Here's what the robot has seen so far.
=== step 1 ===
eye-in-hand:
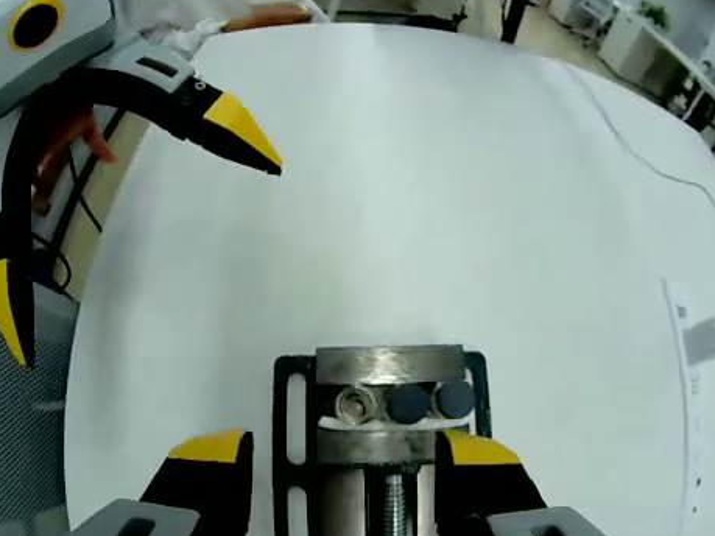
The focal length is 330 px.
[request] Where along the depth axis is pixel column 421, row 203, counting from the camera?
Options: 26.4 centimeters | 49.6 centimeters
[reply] 26.4 centimeters
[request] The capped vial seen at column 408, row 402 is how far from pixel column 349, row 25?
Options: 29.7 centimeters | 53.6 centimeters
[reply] 53.6 centimeters
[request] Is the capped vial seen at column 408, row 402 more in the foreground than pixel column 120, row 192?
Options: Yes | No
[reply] Yes
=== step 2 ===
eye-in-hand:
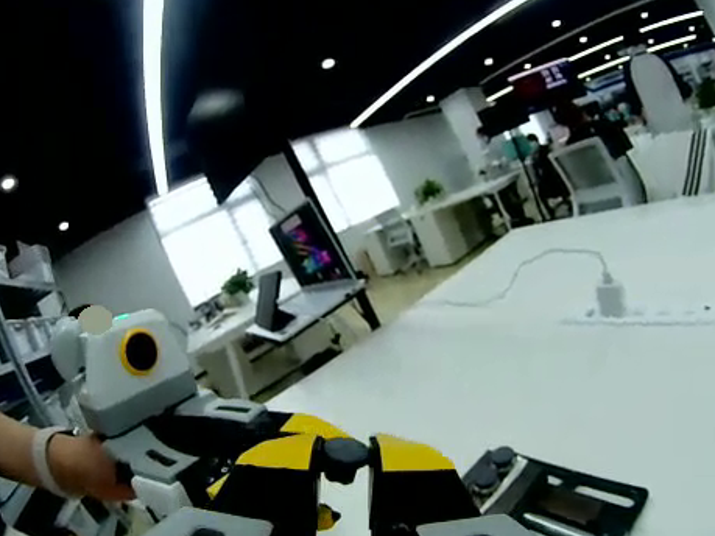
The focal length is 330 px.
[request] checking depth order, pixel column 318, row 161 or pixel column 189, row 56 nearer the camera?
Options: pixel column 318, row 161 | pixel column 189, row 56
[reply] pixel column 189, row 56
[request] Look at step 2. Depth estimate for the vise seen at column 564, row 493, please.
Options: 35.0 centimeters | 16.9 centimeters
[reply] 16.9 centimeters
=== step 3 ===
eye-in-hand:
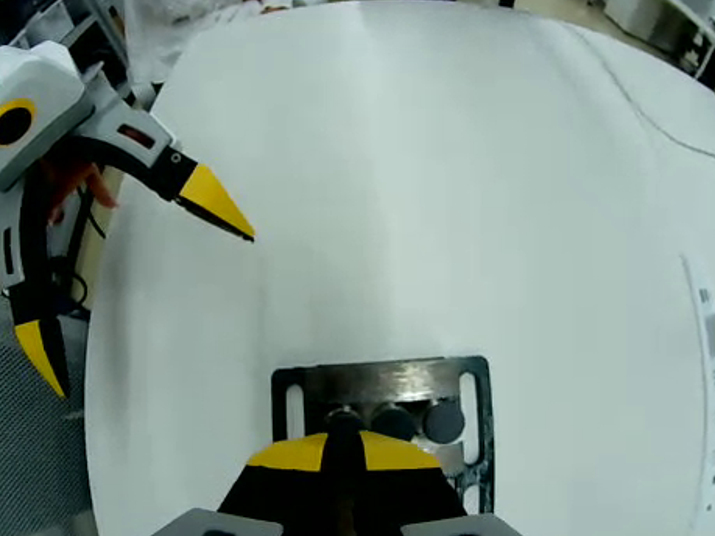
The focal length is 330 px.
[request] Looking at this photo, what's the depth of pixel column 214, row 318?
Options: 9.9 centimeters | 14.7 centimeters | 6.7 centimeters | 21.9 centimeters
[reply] 21.9 centimeters
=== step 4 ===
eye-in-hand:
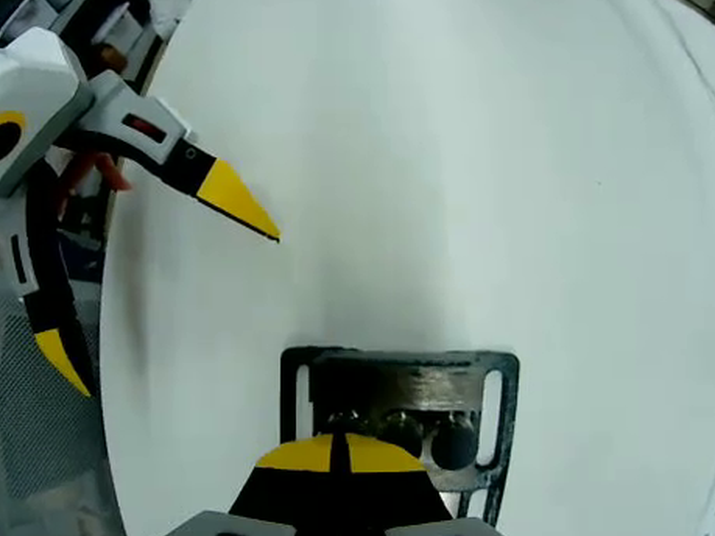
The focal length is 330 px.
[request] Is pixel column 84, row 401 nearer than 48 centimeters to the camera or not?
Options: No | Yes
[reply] Yes
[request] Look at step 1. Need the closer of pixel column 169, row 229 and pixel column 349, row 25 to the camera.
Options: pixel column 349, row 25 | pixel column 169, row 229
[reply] pixel column 169, row 229
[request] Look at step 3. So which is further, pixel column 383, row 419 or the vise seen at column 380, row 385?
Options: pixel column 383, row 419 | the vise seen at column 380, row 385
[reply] the vise seen at column 380, row 385
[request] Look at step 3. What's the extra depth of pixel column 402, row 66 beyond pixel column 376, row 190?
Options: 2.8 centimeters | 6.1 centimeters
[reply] 6.1 centimeters
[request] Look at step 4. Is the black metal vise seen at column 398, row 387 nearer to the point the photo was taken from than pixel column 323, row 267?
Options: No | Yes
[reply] Yes
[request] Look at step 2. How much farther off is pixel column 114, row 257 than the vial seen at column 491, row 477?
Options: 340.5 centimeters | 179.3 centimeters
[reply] 340.5 centimeters
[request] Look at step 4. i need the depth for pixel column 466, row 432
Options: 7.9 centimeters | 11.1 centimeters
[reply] 11.1 centimeters
